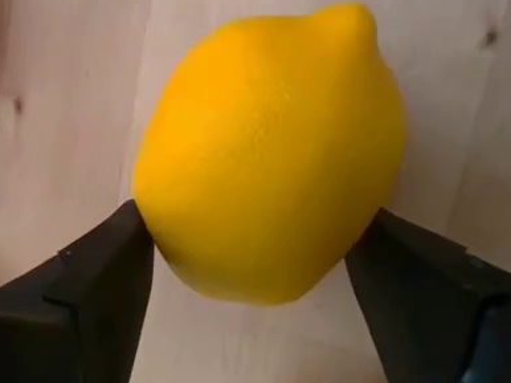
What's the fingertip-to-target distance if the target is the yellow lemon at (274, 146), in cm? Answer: ~4.1 centimetres.
